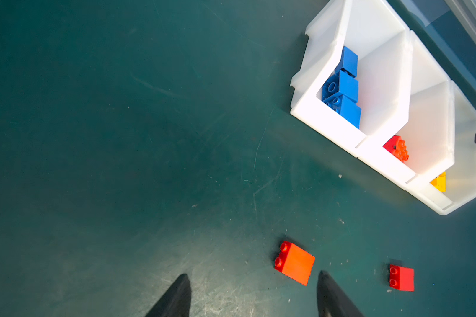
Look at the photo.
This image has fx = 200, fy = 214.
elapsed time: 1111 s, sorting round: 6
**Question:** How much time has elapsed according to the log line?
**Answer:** The elapsed time is 1111 s.

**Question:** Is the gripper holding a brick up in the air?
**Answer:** No, the bricks outside the bin are resting on the surface.

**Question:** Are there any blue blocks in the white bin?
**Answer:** Yes, there are.

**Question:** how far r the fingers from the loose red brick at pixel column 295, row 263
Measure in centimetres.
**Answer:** 14.2

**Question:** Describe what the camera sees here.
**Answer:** A dark green, scuffed surface fills most of the view, with a white divided bin at the upper right holding small groups of toy bricks sorted by colour. Two reddish bricks lie loose on the surface, and two dark gripper tips show at the bottom edge.

